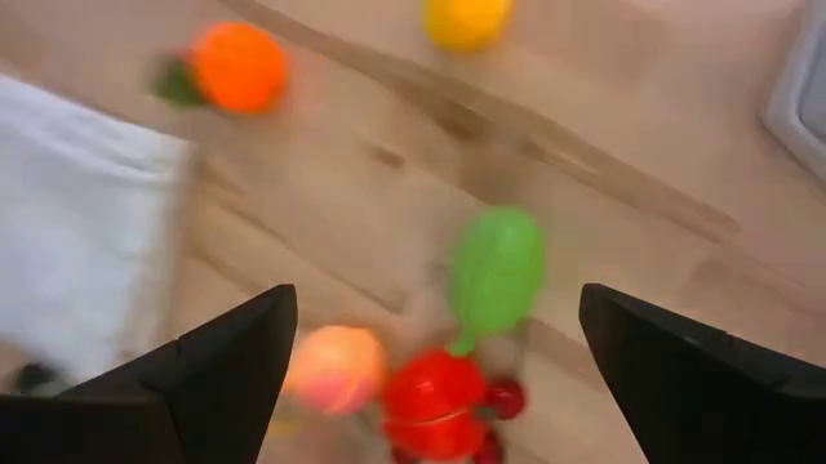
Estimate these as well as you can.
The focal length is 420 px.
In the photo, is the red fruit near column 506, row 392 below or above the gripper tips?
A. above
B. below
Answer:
B. below
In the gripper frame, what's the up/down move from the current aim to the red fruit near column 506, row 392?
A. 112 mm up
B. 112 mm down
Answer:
B. 112 mm down
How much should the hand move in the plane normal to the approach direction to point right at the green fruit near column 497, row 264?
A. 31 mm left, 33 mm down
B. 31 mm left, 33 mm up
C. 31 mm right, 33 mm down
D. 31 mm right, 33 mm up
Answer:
C. 31 mm right, 33 mm down
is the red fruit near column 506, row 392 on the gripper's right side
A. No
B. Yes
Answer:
B. Yes
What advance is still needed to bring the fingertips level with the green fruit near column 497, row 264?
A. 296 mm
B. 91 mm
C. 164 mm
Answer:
B. 91 mm
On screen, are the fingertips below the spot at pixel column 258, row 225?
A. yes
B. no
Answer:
A. yes
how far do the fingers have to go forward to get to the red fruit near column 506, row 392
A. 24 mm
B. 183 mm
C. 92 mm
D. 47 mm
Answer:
C. 92 mm
